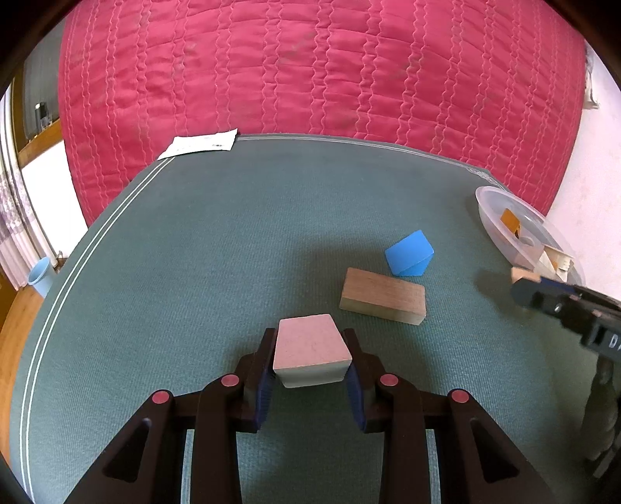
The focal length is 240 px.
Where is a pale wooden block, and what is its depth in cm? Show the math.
Location: (311, 354)
Edge pixels: (274, 355), (346, 346)
Span in the image = √((346 - 274)² + (355 - 346)²) = 73 px
Actual span ≈ 3.1 cm
Distance from the camera = focal length × actual span / span in the image = 240 × 3.1 / 73 = 10.2 cm
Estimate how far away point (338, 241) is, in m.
0.207
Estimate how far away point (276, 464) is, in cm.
8.9
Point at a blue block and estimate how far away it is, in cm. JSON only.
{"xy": [408, 258], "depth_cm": 18.1}
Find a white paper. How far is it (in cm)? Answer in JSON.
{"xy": [223, 140], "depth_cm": 38.0}
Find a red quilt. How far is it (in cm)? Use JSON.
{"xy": [322, 76], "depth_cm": 36.1}
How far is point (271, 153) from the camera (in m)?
0.351
